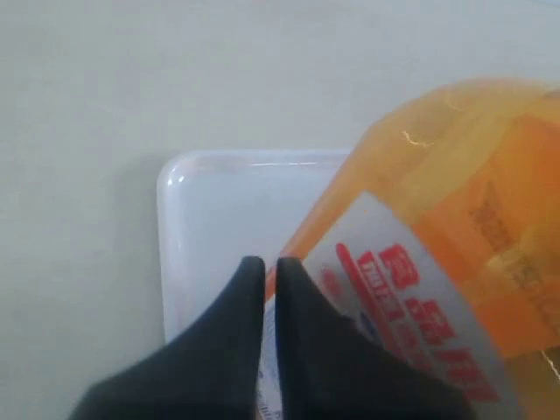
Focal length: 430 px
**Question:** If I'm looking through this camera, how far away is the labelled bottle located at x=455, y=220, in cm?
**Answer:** 8.4 centimetres or so.

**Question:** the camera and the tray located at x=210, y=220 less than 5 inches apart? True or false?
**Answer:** false

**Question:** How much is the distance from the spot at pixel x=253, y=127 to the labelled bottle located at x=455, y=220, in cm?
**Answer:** 27.8 centimetres or so.

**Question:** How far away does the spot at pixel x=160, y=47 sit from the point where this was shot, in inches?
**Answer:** Maybe 14.6 inches.

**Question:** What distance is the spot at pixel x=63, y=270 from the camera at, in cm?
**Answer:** Approximately 25.3 centimetres.

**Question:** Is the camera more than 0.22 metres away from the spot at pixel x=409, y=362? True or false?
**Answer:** false

